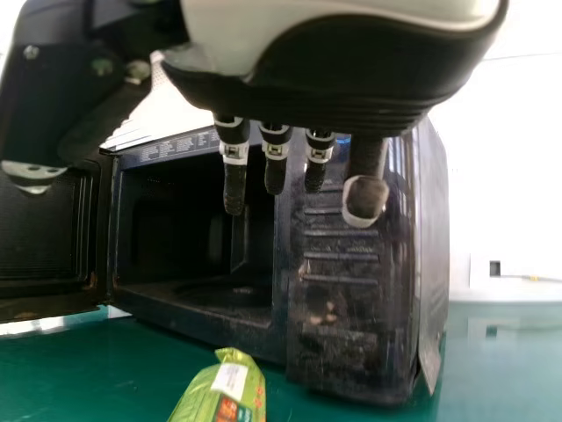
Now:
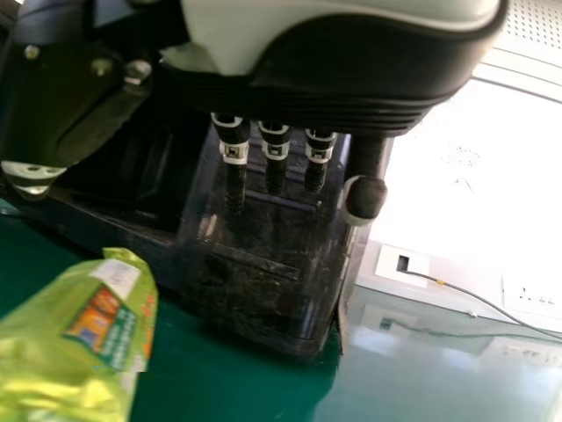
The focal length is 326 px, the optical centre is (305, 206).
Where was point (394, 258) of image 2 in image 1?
[486, 265]
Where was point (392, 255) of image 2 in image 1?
[482, 263]
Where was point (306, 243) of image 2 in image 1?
[377, 311]
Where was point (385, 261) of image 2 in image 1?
[477, 270]
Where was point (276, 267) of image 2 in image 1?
[357, 336]
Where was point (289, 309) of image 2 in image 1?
[375, 368]
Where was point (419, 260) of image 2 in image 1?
[509, 263]
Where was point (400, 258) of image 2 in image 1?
[491, 263]
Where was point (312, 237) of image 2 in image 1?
[381, 306]
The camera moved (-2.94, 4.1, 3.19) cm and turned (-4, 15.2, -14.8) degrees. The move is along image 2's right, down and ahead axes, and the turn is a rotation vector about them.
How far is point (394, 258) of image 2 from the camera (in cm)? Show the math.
Match in image 1: (486, 265)
Lens distortion: too large to triangulate
Estimated depth ≈ 75.8 cm
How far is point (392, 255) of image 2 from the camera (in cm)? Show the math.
Match in image 1: (482, 263)
Lens distortion: too large to triangulate
Estimated depth ≈ 76.1 cm
